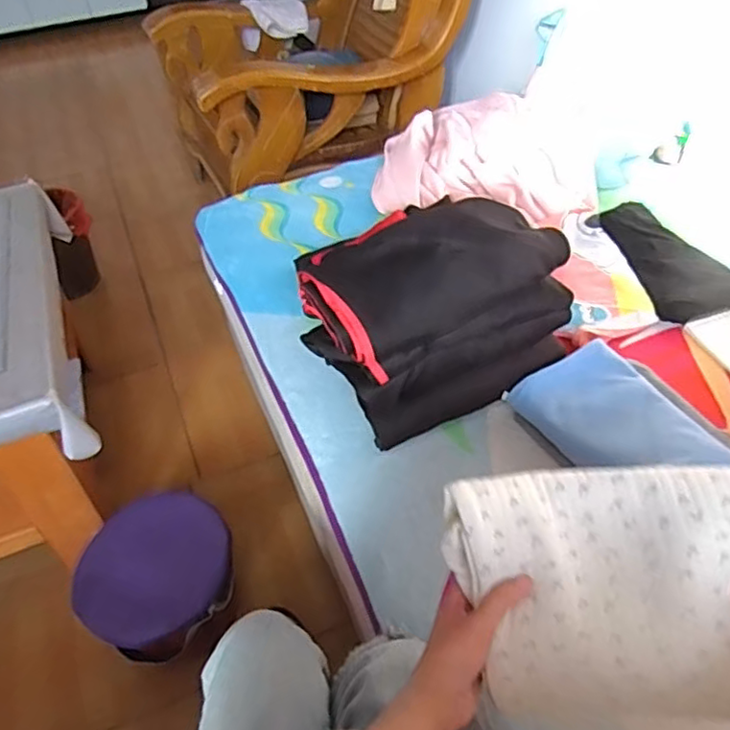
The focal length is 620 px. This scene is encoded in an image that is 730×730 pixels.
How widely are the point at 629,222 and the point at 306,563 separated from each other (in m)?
0.812

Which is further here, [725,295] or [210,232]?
[210,232]

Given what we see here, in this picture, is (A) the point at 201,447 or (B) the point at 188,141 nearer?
(A) the point at 201,447

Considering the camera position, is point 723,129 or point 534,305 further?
point 723,129

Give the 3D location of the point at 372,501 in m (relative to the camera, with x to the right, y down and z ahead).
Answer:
(0.009, 0.164, 0.755)

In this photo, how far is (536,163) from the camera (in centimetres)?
107.9

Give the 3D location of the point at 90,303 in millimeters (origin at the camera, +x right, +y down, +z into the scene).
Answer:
(-788, -176, 1768)

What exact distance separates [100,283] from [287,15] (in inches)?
41.17

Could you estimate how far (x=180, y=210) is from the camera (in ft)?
7.044

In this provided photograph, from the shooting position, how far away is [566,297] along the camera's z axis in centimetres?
76.1

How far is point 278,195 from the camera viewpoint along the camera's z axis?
4.157ft

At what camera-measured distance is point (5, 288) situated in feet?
3.417

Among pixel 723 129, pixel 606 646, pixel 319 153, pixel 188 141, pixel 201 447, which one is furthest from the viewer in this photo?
pixel 188 141

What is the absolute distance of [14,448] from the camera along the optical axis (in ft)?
3.442

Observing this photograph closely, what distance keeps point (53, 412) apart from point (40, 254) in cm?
43.1

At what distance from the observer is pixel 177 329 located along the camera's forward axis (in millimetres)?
1657

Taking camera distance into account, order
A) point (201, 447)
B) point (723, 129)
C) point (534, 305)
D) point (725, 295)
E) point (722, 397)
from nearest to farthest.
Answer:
point (534, 305)
point (722, 397)
point (725, 295)
point (723, 129)
point (201, 447)

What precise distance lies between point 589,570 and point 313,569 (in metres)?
0.730

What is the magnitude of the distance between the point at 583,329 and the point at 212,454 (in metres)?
0.836

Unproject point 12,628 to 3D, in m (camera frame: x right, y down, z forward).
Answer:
(-0.603, 0.451, 1.060)

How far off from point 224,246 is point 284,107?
0.585 metres

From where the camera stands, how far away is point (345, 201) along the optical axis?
1.223 m

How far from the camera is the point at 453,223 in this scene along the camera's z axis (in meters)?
0.789
